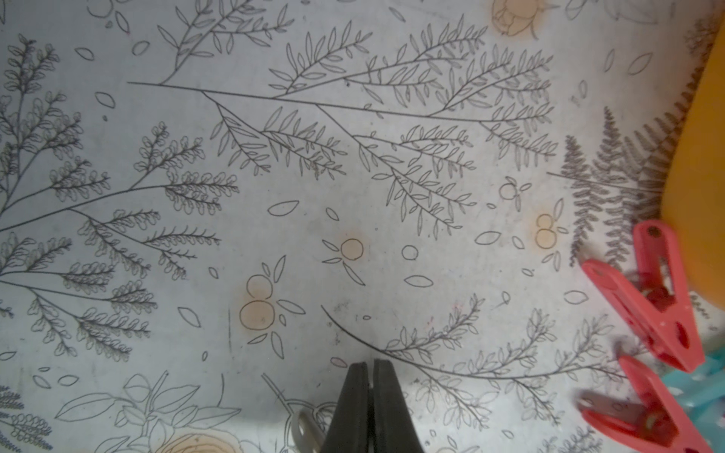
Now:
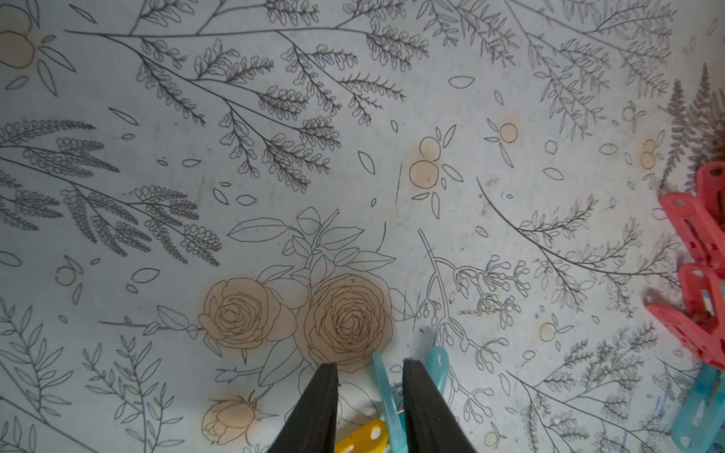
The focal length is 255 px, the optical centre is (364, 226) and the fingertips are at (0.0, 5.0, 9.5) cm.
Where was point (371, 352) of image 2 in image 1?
out of view
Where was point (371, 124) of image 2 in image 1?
[187, 277]
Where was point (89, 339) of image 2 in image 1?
out of view
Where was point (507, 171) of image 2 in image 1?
[358, 291]
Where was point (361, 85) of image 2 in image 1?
[169, 240]
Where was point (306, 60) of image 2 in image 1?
[105, 229]
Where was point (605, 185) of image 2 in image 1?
[491, 279]
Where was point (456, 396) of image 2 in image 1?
out of view
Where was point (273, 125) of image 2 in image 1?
[82, 302]
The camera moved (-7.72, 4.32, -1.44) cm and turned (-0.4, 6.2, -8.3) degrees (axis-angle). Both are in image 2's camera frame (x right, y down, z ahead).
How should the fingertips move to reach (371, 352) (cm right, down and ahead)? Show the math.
In image 1: out of view, so can't triangulate
Estimated depth: about 10.4 cm
Right of the camera: about 0.3 cm
Down from the camera: about 4.8 cm
From the fingertips = (right, down, depth) - fingertips = (0.3, 4.8, 10.4) - (0.0, 5.0, 9.5) = (0.3, -0.2, 0.9) cm
Would closing now pinch that exact spot? maybe
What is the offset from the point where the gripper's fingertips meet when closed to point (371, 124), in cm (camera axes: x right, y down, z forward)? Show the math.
In image 1: (187, 277)
Lens distortion: small
Corrected for the turn = (187, 277) rotated by (0.4, -6.2, 8.3) degrees = (137, 249)
Parallax in x = 137 - 371 = -234 px
Pixels from centre = 137 - 364 = -227 px
Depth = (focal length * move right - pixels from centre * move ahead) / parallax = (255 * (-7.72) - (-227) * (-1.44)) / (-234) = (-1968.6 - 326.88) / (-234) = -2295.48 / (-234) = 9.8 cm
Right of the camera: about 0.2 cm
Down from the camera: about -3.7 cm
From the fingertips = (right, down, depth) - fingertips = (0.2, -3.7, 9.8) - (0.0, 5.0, 9.5) = (0.2, -8.7, 0.3) cm
Would closing now pinch that exact spot? no
